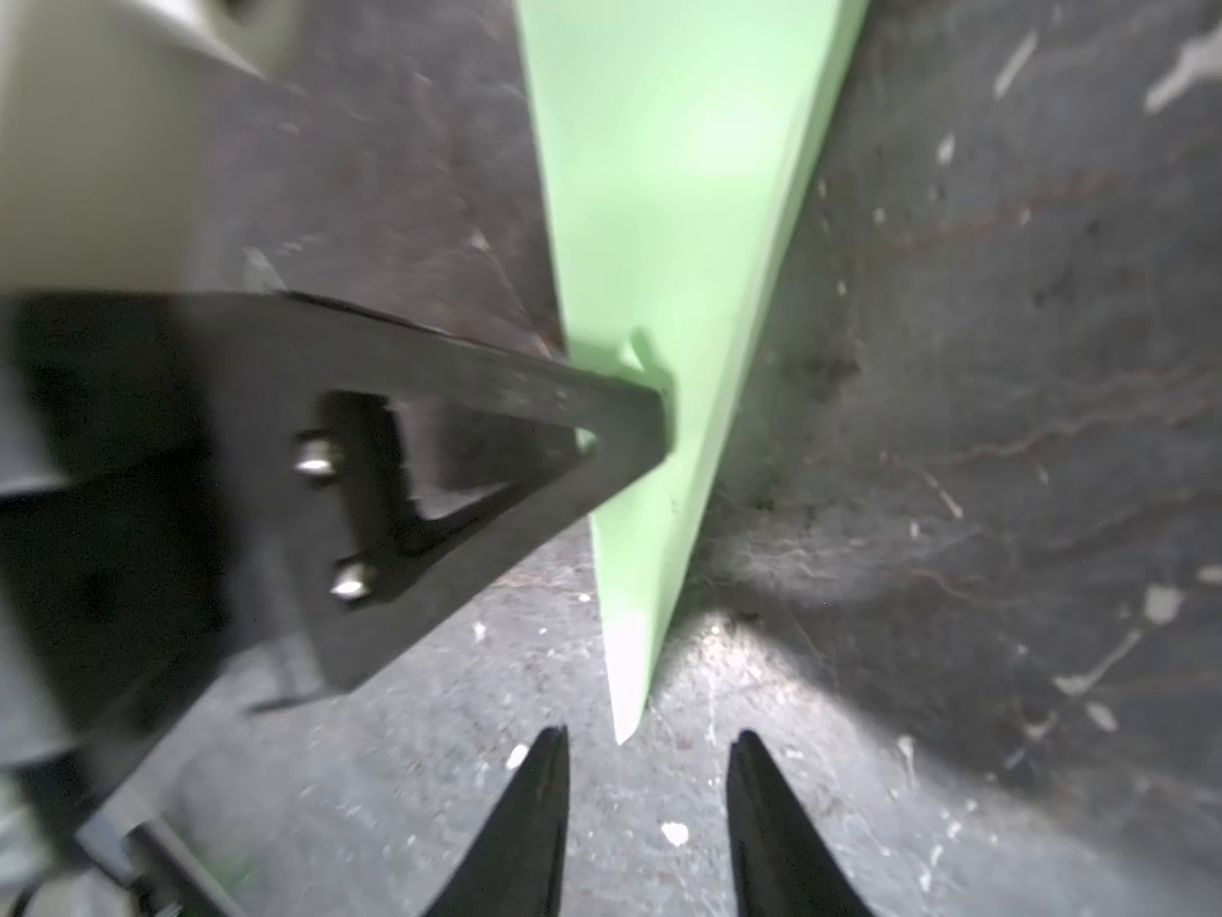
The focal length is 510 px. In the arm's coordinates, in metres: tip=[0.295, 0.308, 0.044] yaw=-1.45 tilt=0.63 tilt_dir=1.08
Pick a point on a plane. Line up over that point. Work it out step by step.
Plane: pixel (662, 238)
Spot straight below the gripper: (710, 674)
Offset right in the image ≈ -0.009 m
Offset up in the image ≈ 0.092 m
Image right, in the arm's axes = (cos(yaw), sin(yaw)) = (cos(-1.45), sin(-1.45)) = (0.121, -0.993)
Image up, in the arm's axes = (-sin(yaw), cos(yaw)) = (0.993, 0.121)
Move = offset right × image right + offset up × image up = -0.009 × (0.121, -0.993) + 0.092 × (0.993, 0.121) = (0.090, 0.020) m
Goal = tip + move = (0.295, 0.308) + (0.090, 0.020) = (0.385, 0.328) m
Distance to move = √(0.090² + 0.020²) = 0.092 m
Lined up before moving (within 0.02 m)? 0.092 ≥ 0.02, so no
